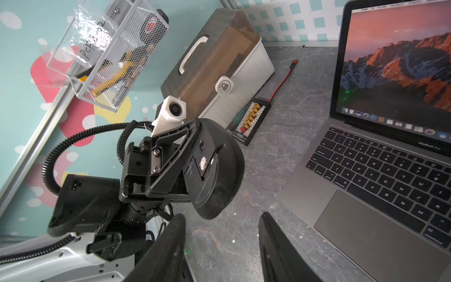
Suppose the right side of the image were blacked out. Would the laptop be hidden?
Options: yes | no
yes
Which way should the laptop slide to reach the nearer side edge of the photo, right or left?
Options: right | left
right
